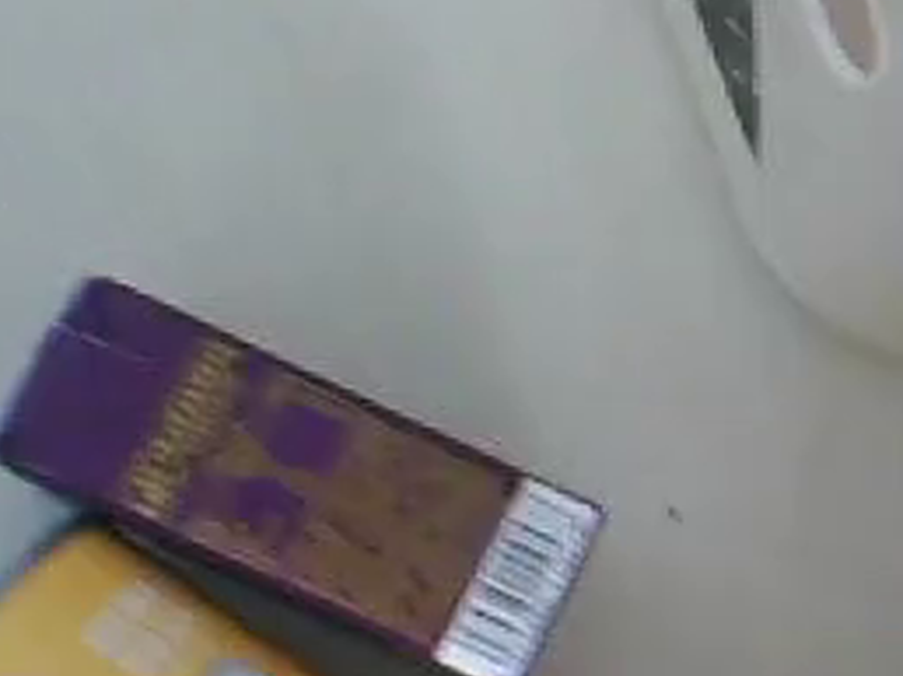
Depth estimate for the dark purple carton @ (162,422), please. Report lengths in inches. Approx. 9.9 inches.
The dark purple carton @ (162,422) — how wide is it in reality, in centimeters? Approx. 3.1 centimeters.
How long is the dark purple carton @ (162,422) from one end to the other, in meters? Approx. 0.083 meters.
